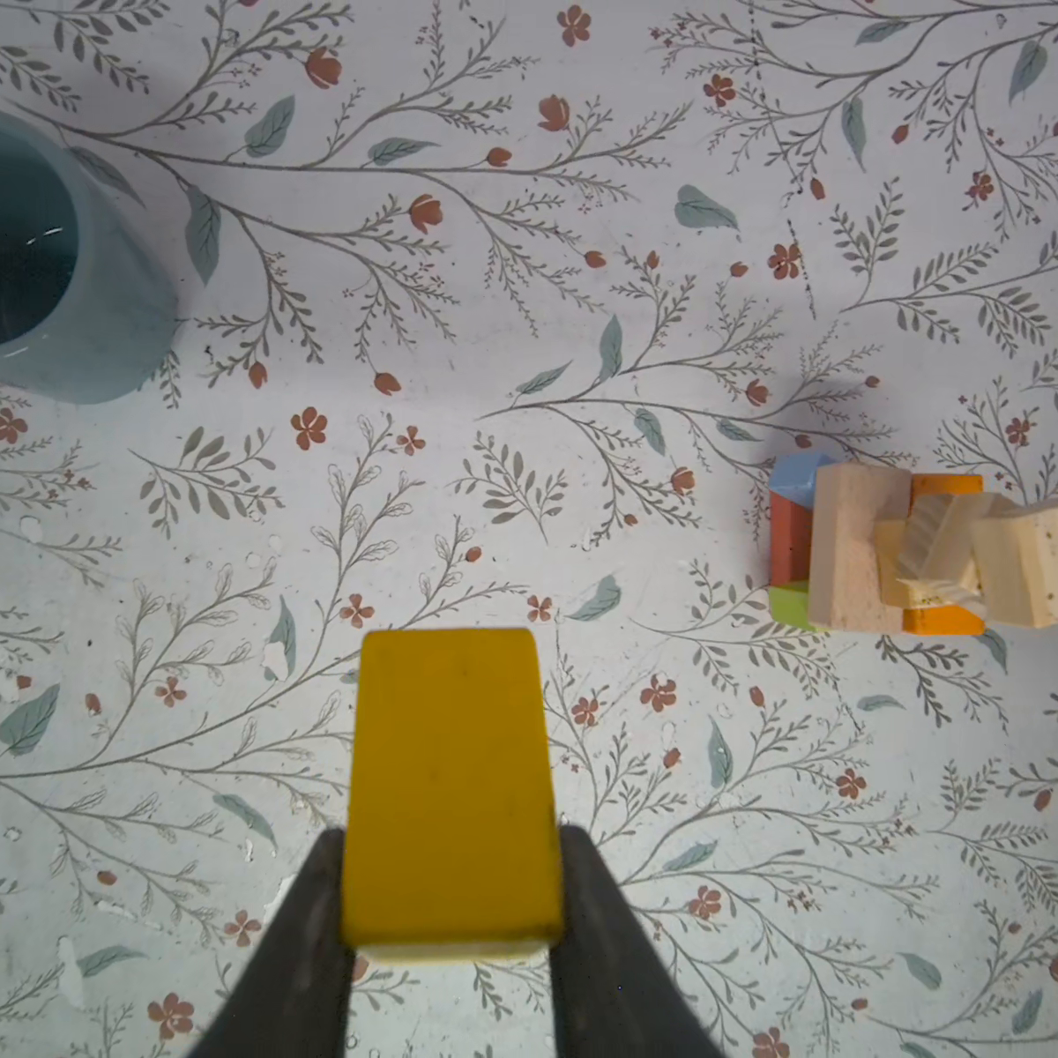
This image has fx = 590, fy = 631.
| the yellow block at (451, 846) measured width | 1.2 inches. |
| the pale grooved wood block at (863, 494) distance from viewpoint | 8.8 inches. |
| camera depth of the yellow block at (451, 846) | 3.2 inches. |
